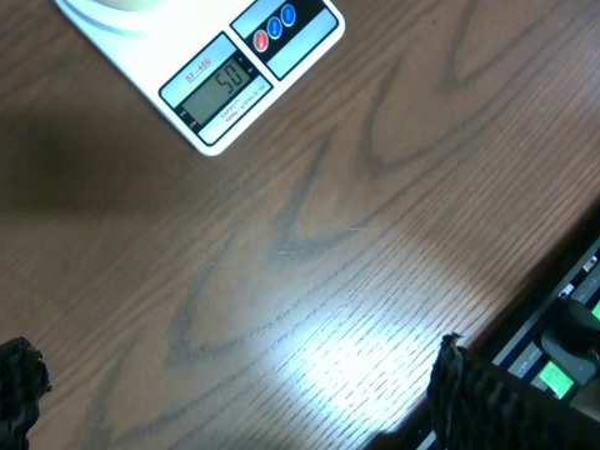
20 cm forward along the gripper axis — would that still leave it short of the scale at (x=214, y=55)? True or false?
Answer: True.
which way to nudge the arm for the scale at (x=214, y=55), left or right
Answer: left
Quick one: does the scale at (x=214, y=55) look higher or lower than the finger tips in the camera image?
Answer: Higher.
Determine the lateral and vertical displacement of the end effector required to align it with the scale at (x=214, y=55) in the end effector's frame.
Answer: 1.9 cm to the left / 5.4 cm up.
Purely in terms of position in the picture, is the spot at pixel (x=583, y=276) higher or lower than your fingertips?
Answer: Higher.
